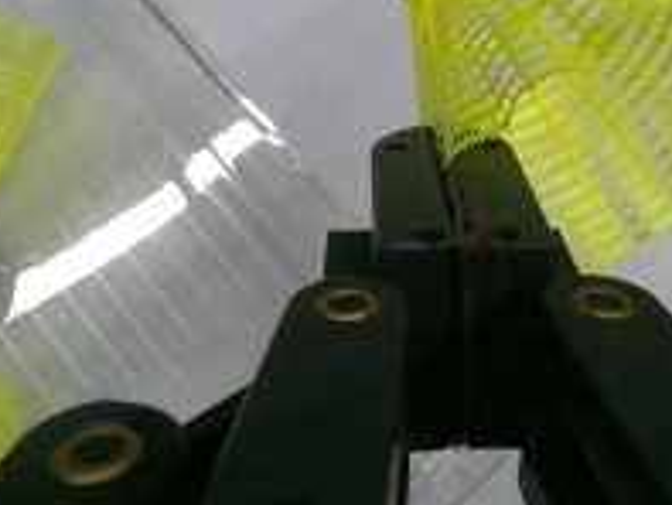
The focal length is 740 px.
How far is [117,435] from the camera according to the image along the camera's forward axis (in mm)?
65

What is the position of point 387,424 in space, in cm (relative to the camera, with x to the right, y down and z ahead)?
(0.4, 1.4, 6.1)

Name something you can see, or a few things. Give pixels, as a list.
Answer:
- yellow shuttlecock [595, 66]

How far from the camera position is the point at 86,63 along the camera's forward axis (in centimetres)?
24.8

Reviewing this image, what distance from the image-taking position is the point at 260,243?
9.13 inches

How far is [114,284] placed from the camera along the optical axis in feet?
0.747

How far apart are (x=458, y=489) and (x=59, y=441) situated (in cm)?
16.9

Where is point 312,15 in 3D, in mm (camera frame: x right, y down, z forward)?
(-8, -82, 254)

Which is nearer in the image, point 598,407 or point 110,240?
point 598,407

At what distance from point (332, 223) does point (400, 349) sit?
0.164m

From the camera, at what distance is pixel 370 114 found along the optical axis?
24.4 centimetres

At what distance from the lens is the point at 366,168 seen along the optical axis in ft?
0.784

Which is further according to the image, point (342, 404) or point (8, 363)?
point (8, 363)

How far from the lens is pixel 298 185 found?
0.237 meters

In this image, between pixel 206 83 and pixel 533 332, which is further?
pixel 206 83

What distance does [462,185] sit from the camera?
96 millimetres

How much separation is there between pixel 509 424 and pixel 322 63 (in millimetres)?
184
